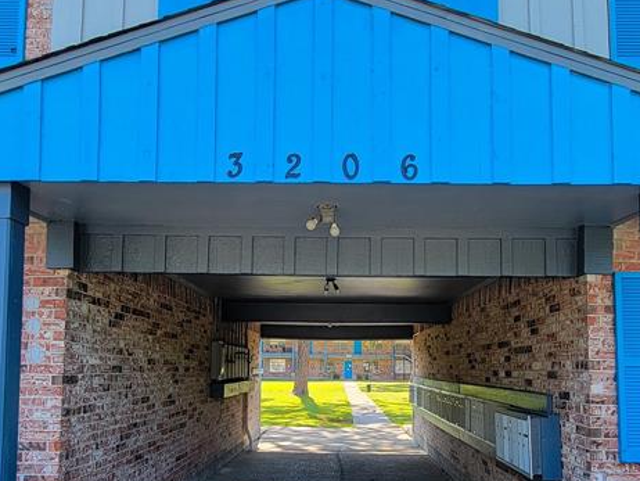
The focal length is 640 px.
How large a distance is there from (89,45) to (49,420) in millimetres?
2834

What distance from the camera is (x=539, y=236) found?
4936mm

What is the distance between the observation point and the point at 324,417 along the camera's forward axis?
73.2 feet

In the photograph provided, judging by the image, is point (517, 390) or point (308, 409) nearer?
point (517, 390)

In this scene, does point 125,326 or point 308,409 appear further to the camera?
point 308,409

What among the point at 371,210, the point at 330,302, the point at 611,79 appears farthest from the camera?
the point at 330,302

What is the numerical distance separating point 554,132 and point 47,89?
2.81 meters

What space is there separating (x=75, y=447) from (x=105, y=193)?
229 centimetres

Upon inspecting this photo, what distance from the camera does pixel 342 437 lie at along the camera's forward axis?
16.2m

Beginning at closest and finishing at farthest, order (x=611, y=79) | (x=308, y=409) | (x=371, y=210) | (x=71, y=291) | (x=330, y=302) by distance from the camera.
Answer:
(x=611, y=79) → (x=371, y=210) → (x=71, y=291) → (x=330, y=302) → (x=308, y=409)

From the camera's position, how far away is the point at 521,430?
18.5 feet

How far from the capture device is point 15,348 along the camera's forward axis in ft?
11.9

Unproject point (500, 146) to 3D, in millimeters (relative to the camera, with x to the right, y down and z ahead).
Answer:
(994, -495, 3570)

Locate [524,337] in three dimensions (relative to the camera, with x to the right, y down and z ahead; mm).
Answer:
(2065, 1002, 6326)

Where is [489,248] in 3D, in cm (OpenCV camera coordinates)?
(132, 9, 494)

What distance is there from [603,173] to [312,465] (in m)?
9.17

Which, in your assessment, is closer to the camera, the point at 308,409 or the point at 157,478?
the point at 157,478

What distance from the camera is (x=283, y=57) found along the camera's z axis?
3710 millimetres

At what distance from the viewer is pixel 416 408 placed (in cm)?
1501

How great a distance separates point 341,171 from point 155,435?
4.85 m

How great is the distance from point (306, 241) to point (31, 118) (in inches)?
84.3

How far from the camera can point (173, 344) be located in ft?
25.8

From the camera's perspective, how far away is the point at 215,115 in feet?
12.0
